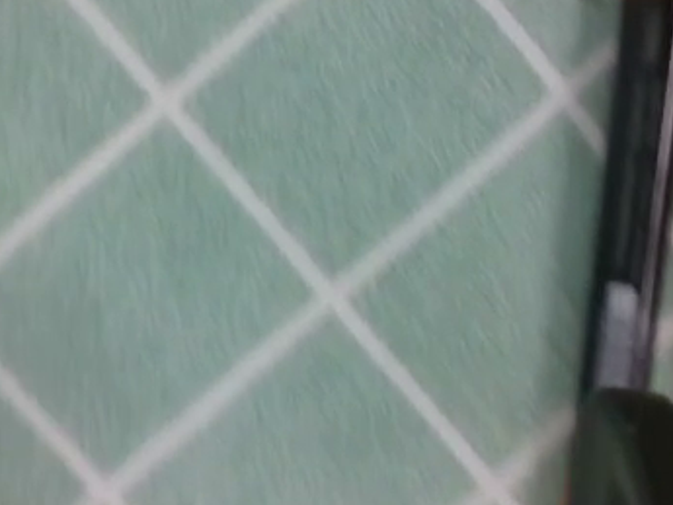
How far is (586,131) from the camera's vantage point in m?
0.186

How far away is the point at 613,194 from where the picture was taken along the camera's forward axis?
0.183 metres

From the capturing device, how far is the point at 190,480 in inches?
7.28

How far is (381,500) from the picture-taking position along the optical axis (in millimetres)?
188

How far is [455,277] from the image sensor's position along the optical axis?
7.32 inches

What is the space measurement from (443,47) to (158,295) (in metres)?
0.058

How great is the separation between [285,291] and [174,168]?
0.026 metres

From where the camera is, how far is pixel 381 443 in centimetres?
18.7

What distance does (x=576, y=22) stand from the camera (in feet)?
0.604

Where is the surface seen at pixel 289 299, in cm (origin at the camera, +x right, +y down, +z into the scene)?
(-0.7, 0.7, 18.4)

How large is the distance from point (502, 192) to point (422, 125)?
0.63 inches

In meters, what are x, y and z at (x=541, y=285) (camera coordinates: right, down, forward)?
(0.031, 0.005, 0.187)

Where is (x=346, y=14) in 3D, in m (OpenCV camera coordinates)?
(0.001, -0.036, 0.180)

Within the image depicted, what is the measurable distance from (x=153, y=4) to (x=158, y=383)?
0.058 m

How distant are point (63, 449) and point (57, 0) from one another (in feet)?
0.228

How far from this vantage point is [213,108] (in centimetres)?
18.0

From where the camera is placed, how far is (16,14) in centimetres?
17.5

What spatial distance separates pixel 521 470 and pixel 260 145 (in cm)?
6.5
